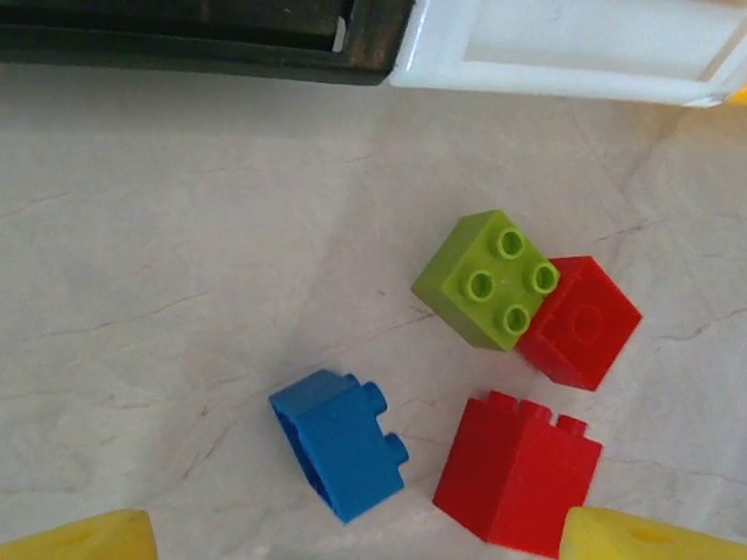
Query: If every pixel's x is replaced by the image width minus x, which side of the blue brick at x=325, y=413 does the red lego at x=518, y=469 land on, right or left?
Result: left
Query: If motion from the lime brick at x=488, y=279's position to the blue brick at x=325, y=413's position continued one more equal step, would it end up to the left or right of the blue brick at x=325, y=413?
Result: left
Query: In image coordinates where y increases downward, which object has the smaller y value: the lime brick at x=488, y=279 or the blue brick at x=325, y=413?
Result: the lime brick
